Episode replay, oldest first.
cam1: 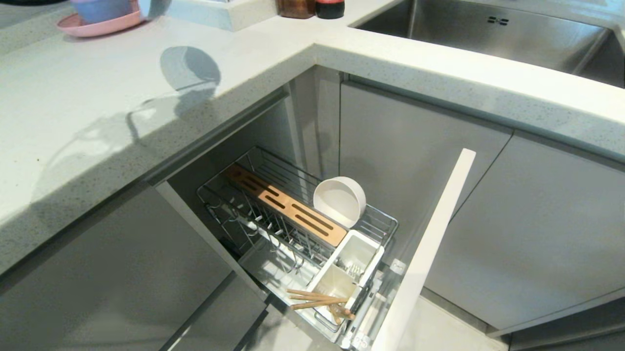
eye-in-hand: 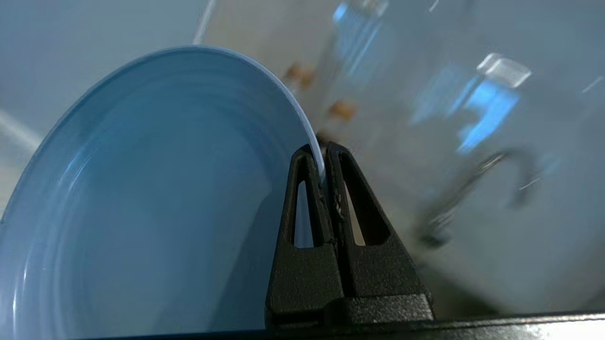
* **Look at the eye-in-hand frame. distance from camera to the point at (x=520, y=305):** 764 millimeters.
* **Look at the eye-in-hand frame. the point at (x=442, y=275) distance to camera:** 785 millimeters.
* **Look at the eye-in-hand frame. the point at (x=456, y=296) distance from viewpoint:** 793 millimeters.
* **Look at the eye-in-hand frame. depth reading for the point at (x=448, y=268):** 781 millimeters.
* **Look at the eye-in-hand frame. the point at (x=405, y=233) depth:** 780 millimeters.
